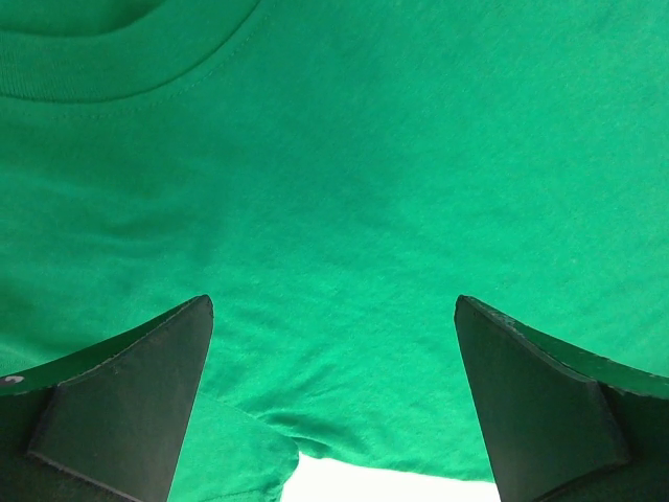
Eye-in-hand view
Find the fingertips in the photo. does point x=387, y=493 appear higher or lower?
lower
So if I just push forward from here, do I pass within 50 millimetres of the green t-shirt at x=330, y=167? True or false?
true
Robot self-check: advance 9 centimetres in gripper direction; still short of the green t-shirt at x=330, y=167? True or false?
false
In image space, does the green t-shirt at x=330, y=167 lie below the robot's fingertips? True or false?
false
